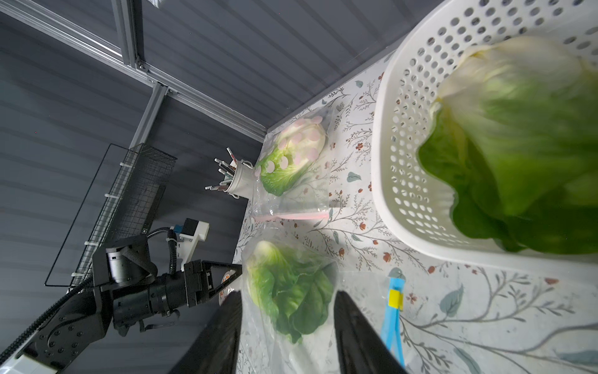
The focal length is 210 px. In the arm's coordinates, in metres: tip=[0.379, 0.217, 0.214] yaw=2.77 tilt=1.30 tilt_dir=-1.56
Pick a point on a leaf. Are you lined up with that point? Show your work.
Leaf: pixel (451, 300)
Going straight down, the gripper lands at: (468, 330)
Gap right in the picture ≈ -0.004 m
Gap up in the picture ≈ 0.023 m
Picture right, in the arm's axes = (cos(yaw), sin(yaw)) = (cos(2.77), sin(2.77)) = (-0.932, 0.363)
Picture up, in the arm's axes = (-sin(yaw), cos(yaw)) = (-0.363, -0.932)
Move = gap right · picture right + gap up · picture up = -0.004 · (-0.932, 0.363) + 0.023 · (-0.363, -0.932) = (-0.005, -0.023) m
Target = tip + move = (0.379, 0.217) + (-0.005, -0.023) = (0.374, 0.194) m
Length of the move = √((-0.005)² + (-0.023)²) = 0.024 m
Lined up (within 0.02 m)? 0.024 ≥ 0.02, so no
